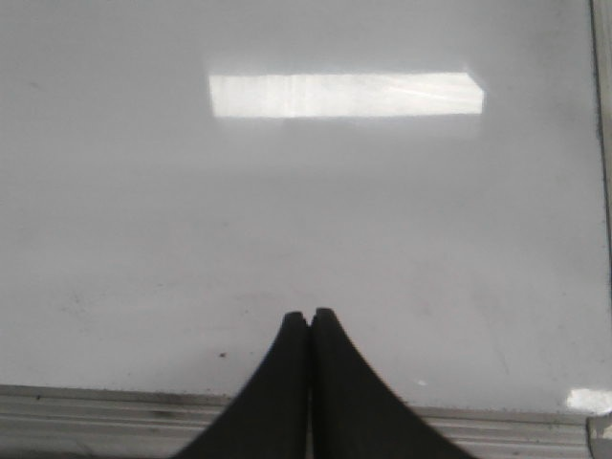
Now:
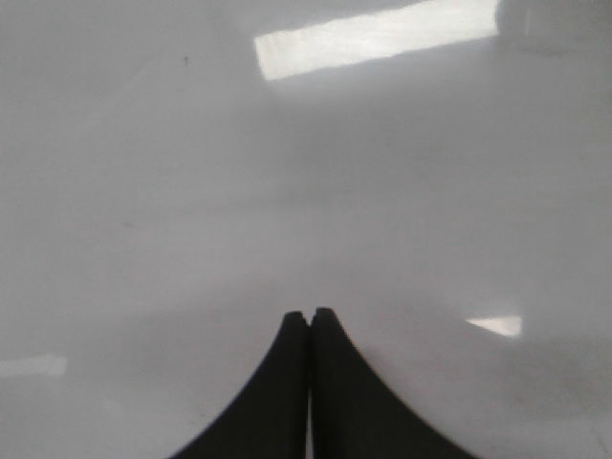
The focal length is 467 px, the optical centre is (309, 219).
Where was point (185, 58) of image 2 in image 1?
out of view
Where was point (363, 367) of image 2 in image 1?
on the gripper
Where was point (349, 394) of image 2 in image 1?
on the gripper
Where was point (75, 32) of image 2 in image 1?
out of view
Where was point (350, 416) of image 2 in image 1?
on the gripper
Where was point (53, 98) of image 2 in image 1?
out of view
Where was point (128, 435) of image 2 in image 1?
out of view
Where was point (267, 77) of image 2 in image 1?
out of view
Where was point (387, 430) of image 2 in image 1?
on the gripper
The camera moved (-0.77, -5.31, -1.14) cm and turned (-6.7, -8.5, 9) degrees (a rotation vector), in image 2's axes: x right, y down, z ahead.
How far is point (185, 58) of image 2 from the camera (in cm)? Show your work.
Same point in image 1: out of view, so can't triangulate
Depth ≈ 18.7 cm
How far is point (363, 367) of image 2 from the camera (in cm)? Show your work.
Same point in image 1: it moves with the camera, so can't triangulate
Depth ≈ 8.6 cm
